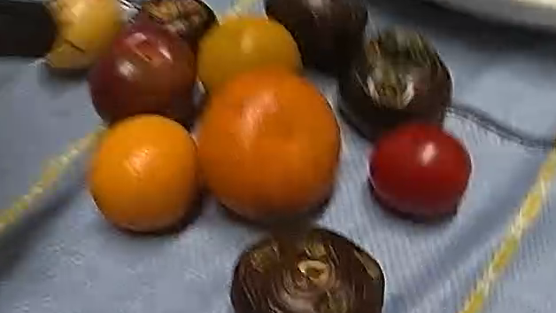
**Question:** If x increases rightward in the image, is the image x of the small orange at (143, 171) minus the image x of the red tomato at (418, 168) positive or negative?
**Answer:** Negative.

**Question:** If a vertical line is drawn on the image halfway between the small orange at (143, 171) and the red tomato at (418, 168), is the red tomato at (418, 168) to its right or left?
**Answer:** Right.

